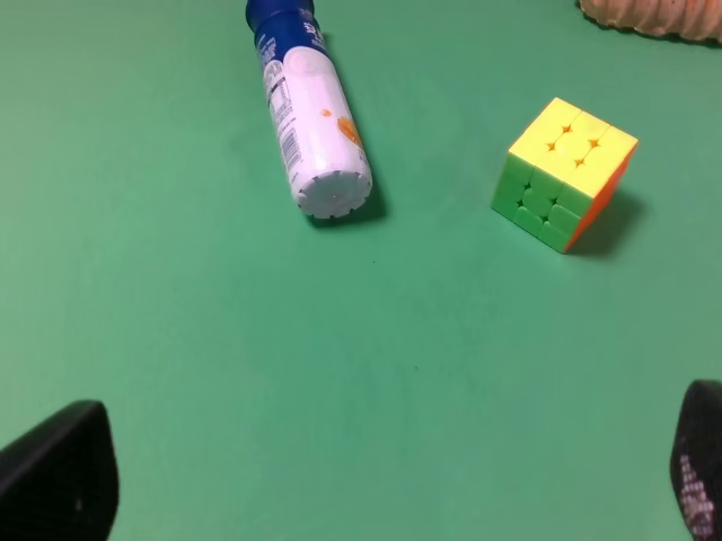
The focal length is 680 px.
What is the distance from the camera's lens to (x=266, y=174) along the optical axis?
454mm

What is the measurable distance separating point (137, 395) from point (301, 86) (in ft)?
0.672

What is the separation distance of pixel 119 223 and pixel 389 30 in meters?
0.245

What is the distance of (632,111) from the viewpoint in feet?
1.566

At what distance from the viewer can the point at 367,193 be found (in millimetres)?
420

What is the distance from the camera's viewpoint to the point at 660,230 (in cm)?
42.9

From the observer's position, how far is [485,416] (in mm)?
373

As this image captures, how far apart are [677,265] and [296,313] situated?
23.1cm

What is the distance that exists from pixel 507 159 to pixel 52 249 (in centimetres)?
28.0

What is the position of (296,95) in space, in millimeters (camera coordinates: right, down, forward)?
(-39, -103, 418)

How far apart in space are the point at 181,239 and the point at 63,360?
0.319ft

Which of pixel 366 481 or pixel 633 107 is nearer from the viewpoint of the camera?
pixel 366 481

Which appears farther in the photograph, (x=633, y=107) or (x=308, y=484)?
(x=633, y=107)

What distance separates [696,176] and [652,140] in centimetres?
3.7

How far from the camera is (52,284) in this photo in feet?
1.360

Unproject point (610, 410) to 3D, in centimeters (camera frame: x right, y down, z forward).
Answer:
(13.5, 7.9, 37.4)

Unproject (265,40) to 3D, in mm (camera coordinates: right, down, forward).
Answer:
(-62, -147, 449)

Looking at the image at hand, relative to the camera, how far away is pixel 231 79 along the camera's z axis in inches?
19.54

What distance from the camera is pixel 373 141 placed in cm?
46.7

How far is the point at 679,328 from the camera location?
0.397 metres

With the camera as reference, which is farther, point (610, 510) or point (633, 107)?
point (633, 107)
